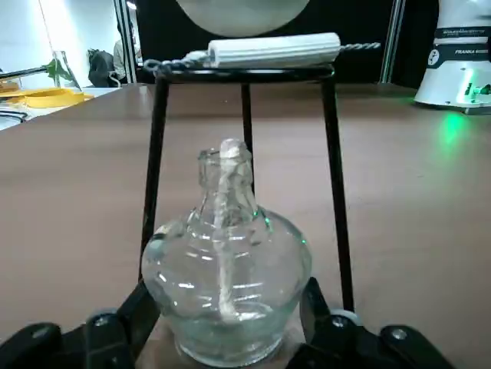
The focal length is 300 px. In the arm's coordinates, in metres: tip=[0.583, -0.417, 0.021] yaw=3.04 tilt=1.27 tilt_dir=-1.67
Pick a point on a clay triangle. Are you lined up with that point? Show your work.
Clay triangle: pixel (272, 51)
Where the gripper would land, going straight down: (231, 285)
Offset right in the image ≈ 0.021 m
Offset up in the image ≈ 0.009 m
Image right, in the arm's axes = (cos(yaw), sin(yaw)) = (cos(3.04), sin(3.04)) = (-0.995, 0.101)
Image up, in the arm's axes = (-sin(yaw), cos(yaw)) = (-0.101, -0.995)
Move = offset right × image right + offset up × image up = 0.021 × (-0.995, 0.101) + 0.009 × (-0.101, -0.995) = (-0.022, -0.007) m
Target = tip + move = (0.583, -0.417) + (-0.022, -0.007) = (0.561, -0.424) m
Length of the move = √((-0.022)² + (-0.007)²) = 0.023 m
Lined up (within 0.02 m)? 0.023 ≥ 0.02, so no
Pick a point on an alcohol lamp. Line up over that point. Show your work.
Alcohol lamp: pixel (227, 270)
Where the gripper would land, going straight down: (231, 285)
Offset right in the image ≈ 0.002 m
Offset up in the image ≈ -0.028 m (measured in the arm's xy plane; from this camera angle, the point appears above the landing spot)
Image right, in the arm's axes = (cos(yaw), sin(yaw)) = (cos(3.04), sin(3.04)) = (-0.995, 0.101)
Image up, in the arm's axes = (-sin(yaw), cos(yaw)) = (-0.101, -0.995)
Move = offset right × image right + offset up × image up = 0.002 × (-0.995, 0.101) + (-0.028) × (-0.101, -0.995) = (0.001, 0.028) m
Target = tip + move = (0.583, -0.417) + (0.001, 0.028) = (0.584, -0.389) m
Length of the move = √(0.001² + 0.028²) = 0.028 m
Lined up before the move (within 0.02 m)? 0.028 ≥ 0.02, so no
